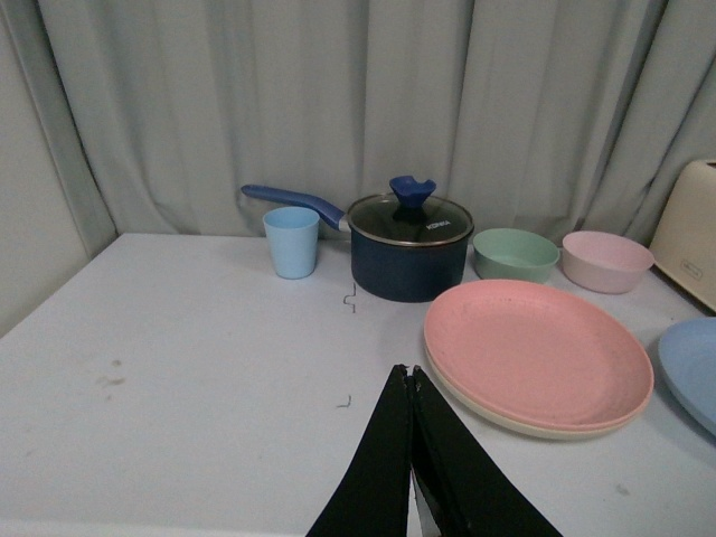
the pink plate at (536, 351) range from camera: 49.1 cm
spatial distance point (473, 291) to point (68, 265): 56.4 cm
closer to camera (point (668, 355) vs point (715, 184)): point (668, 355)
